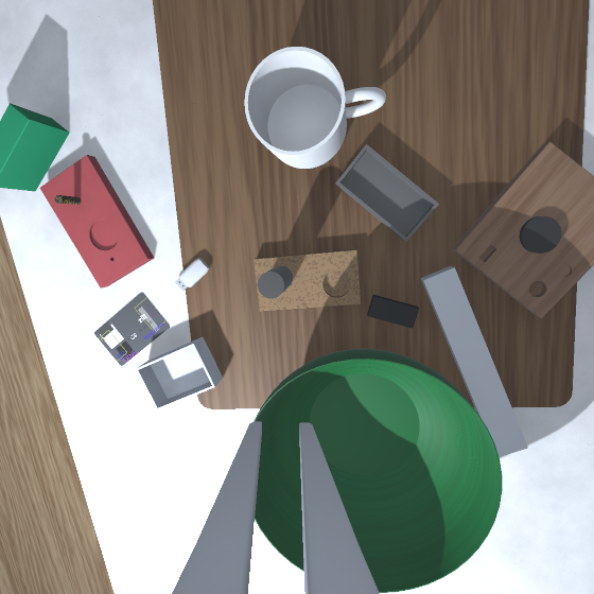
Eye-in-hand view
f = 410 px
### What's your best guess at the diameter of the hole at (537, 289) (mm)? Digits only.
17

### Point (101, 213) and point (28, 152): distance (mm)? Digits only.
92

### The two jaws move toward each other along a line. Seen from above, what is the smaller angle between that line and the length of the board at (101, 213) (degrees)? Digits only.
59

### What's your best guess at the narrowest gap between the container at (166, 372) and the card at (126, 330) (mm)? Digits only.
15

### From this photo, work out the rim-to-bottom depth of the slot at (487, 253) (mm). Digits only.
8

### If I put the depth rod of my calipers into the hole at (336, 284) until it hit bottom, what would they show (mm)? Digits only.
6

